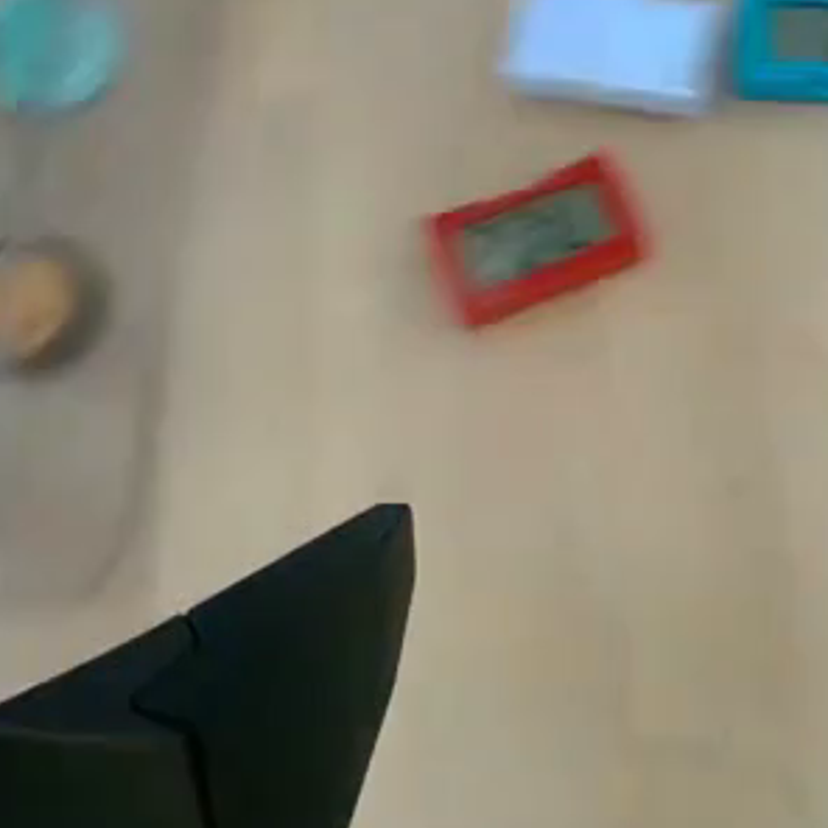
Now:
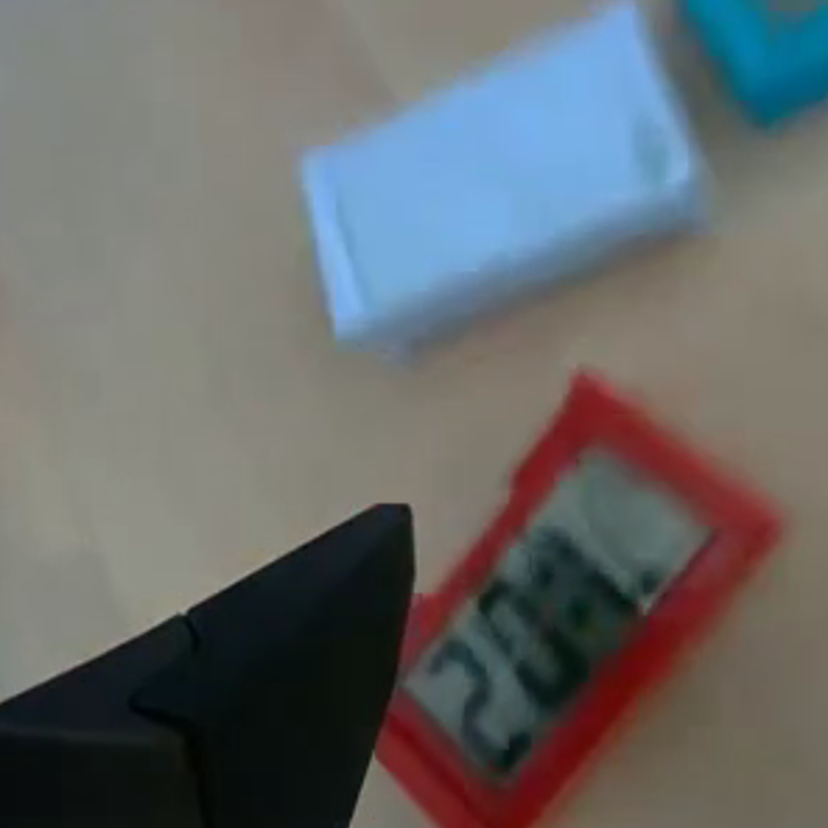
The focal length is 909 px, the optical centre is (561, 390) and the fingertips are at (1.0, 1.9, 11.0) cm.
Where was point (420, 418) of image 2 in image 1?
[510, 132]
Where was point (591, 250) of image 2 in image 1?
[635, 103]
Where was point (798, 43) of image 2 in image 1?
[772, 69]
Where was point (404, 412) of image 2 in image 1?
[503, 125]
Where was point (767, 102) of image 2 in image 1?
[749, 88]
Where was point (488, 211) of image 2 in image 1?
[599, 57]
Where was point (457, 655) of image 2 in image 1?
[488, 232]
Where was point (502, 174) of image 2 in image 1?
[616, 47]
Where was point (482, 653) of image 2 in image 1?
[501, 236]
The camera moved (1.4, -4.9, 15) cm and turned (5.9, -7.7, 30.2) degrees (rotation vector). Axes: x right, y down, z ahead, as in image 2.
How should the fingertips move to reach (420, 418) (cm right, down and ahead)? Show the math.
Match in image 1: (510, 132)
Lens distortion: small
Without the rotation = (510, 132) rotated by (-5.9, 7.7, -30.2) degrees = (531, 256)
Shift in y = 256 - 418 = -162 px
Pixels from centre = 256 - 390 = -134 px
Depth = (focal length · move down - pixels from centre · move ahead) / shift = (909 · (-4.9) - (-134) · 15) / (-162) = (-4454.1 - (-2010)) / (-162) = -2444.1 / (-162) = 15.1 cm
Right of the camera = (x - centre x) · depth / focal length = (420 - 561) · 15.1 / 909 = -2.3 cm
Down from the camera = (y - centre y) · depth / focal length = (418 - 390) · 15.1 / 909 = 0.5 cm
From the fingertips = (right, down, depth) - fingertips = (-2.3, 0.5, 15.1) - (1.0, 1.9, 11.0) = (-3.3, -1.4, 4.1) cm
Between the fingers? no
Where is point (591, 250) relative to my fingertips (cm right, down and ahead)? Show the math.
Match in image 1: (635, 103)
Lens distortion: small
Without the rotation = (635, 103) rotated by (-5.9, 7.7, -30.2) degrees = (621, 168)
Shift in y = 168 - 250 = -82 px
Pixels from centre = 168 - 390 = -222 px
Depth = (focal length · move down - pixels from centre · move ahead) / shift = (909 · (-4.9) - (-222) · 15) / (-82) = (-4454.1 - (-3330)) / (-82) = -1124.1 / (-82) = 13.7 cm
Right of the camera = (x - centre x) · depth / focal length = (591 - 561) · 13.7 / 909 = 0.5 cm
Down from the camera = (y - centre y) · depth / focal length = (250 - 390) · 13.7 / 909 = -2.1 cm
From the fingertips = (right, down, depth) - fingertips = (0.5, -2.1, 13.7) - (1.0, 1.9, 11.0) = (-0.5, -4.0, 2.7) cm
Between the fingers? no
